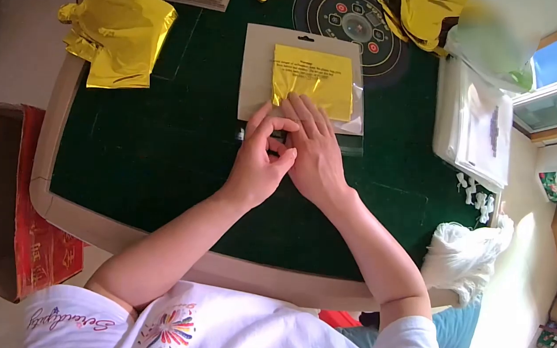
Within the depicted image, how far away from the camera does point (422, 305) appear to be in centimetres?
33.2

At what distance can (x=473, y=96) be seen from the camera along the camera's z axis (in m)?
0.42

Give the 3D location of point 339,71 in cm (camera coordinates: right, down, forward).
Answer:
(9.9, -16.0, 39.8)

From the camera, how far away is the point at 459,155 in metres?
0.41

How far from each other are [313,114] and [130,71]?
0.873 ft

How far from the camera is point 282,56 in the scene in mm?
385

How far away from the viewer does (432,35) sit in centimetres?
44.1

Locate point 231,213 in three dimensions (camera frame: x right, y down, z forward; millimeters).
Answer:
(-52, 44, 296)

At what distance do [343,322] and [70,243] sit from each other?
3.075ft

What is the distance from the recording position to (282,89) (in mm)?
381

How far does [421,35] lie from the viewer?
0.44 meters

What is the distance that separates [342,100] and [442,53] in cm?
30.0

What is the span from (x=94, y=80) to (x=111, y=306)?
11.59 inches

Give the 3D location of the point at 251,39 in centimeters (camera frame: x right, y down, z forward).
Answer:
(-3.9, -20.6, 38.0)

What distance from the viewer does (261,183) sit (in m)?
0.30

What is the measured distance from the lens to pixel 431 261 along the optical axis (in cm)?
40.3

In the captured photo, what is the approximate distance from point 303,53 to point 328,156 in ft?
0.55
